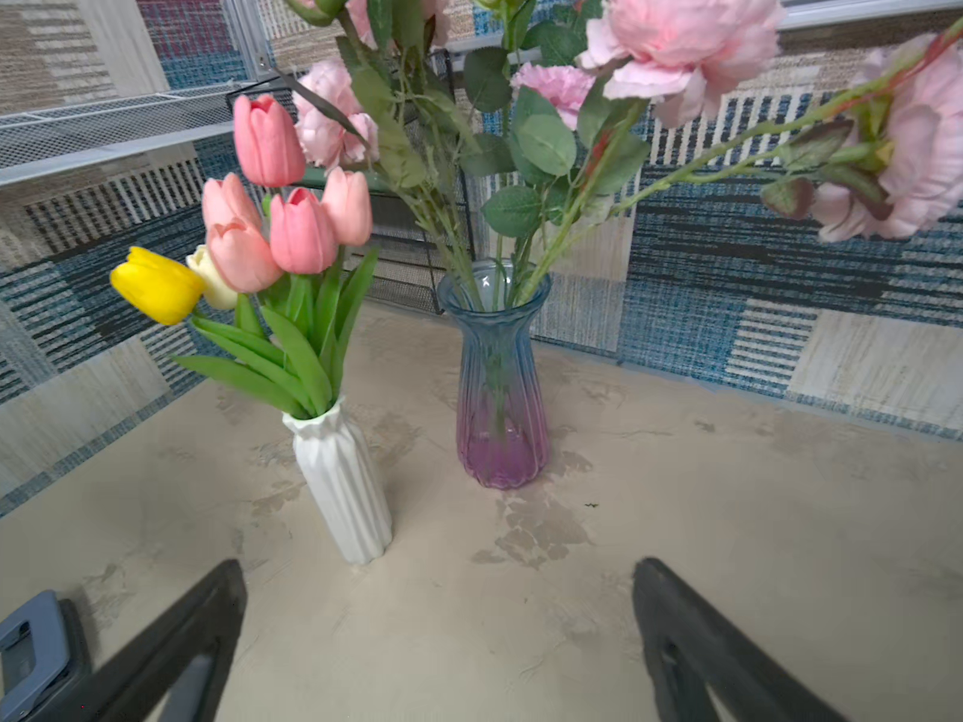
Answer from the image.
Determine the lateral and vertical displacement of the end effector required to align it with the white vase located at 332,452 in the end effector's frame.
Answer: Left: 9.0 centimeters; down: 12.6 centimeters.
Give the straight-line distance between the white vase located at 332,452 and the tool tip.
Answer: 25.5 centimeters.
